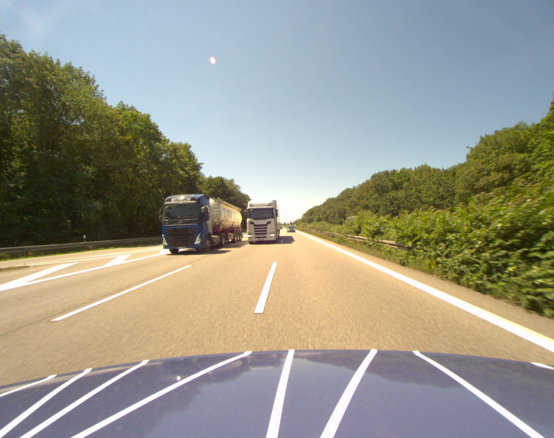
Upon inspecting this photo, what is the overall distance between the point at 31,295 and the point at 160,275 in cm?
318

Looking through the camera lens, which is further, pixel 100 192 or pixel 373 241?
pixel 100 192

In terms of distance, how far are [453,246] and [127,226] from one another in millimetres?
37947

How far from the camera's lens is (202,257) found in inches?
534

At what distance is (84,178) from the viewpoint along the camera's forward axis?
92.9 ft

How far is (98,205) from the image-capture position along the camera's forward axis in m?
30.2

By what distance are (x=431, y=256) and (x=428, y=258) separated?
688 millimetres

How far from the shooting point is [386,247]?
10.7 m

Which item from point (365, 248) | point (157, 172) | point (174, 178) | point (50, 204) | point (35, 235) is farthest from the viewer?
point (174, 178)

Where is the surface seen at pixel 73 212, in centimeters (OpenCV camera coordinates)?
(-2300, -65, 2937)

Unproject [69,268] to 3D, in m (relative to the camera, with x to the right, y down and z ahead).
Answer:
(-9.58, 2.31, 11.90)

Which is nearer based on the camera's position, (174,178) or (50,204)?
(50,204)

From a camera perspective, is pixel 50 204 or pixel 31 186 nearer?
pixel 31 186

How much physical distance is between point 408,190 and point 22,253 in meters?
72.4

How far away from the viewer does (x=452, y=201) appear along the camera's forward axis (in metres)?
52.0

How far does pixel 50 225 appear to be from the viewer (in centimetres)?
2424

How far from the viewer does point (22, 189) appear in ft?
80.4

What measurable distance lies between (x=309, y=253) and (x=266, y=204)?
824 centimetres

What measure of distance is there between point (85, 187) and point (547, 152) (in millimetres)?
55000

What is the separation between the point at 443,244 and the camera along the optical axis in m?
6.55

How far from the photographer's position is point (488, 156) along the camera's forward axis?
38763 mm

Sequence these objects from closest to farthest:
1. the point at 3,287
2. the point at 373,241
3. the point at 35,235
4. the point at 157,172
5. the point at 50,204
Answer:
1. the point at 3,287
2. the point at 373,241
3. the point at 35,235
4. the point at 50,204
5. the point at 157,172

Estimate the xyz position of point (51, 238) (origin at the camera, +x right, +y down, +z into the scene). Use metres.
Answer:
(-21.89, 1.95, 25.17)
